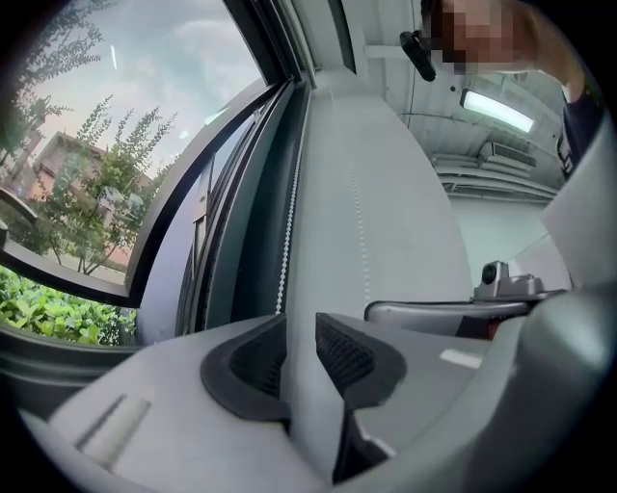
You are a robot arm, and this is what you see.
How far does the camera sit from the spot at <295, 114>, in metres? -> ~0.288 metres
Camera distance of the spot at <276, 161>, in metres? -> ~0.223 metres
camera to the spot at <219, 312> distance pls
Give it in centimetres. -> ~12.1 centimetres
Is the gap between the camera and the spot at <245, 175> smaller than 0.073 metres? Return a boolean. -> false
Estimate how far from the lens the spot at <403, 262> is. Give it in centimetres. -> ~14.9 centimetres
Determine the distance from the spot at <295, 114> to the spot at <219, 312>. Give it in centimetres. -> ~42.6 centimetres
